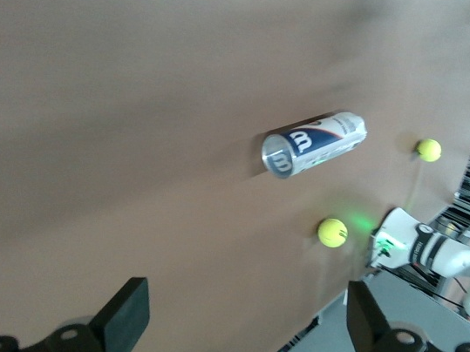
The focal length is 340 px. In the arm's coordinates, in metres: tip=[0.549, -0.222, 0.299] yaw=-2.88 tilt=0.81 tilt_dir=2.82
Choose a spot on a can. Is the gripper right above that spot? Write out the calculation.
Can: pixel (293, 151)
Spot straight below the gripper: (75, 132)
Error right in the picture ≈ 0.273 m
Error up in the picture ≈ -0.091 m
Picture right, in the arm's axes = (cos(yaw), sin(yaw)) = (cos(-2.88), sin(-2.88)) = (-0.966, -0.259)
Picture up, in the arm's axes = (-sin(yaw), cos(yaw)) = (0.259, -0.966)
Move = error right × picture right + error up × picture up = 0.273 × (-0.966, -0.259) + (-0.091) × (0.259, -0.966) = (-0.287, 0.017) m
Target = tip + move = (0.549, -0.222) + (-0.287, 0.017) = (0.262, -0.205) m
Distance to move = √((-0.287)² + 0.017²) = 0.288 m
Lined up (within 0.02 m)? 0.288 ≥ 0.02, so no
